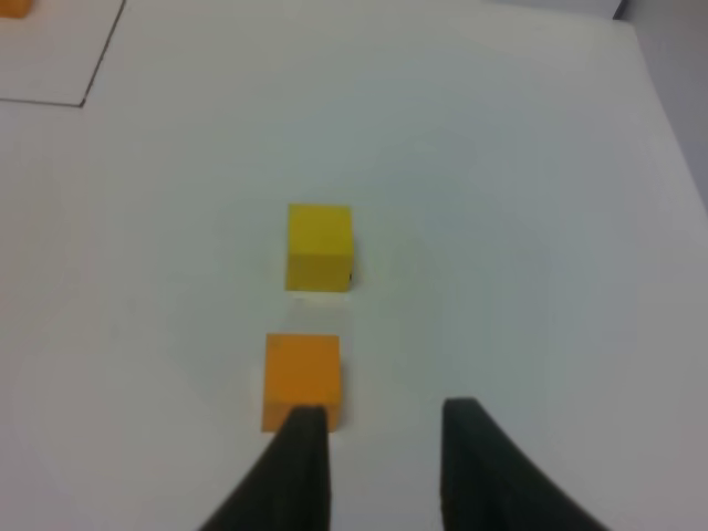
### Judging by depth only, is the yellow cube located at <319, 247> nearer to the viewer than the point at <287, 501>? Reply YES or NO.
NO

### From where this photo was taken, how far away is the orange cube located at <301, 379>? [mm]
about 352 mm

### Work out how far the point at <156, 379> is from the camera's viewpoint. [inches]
about 14.8 in

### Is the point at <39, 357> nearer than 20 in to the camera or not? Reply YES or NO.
YES

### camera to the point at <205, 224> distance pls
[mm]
about 451 mm

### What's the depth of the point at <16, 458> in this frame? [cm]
about 33.8 cm

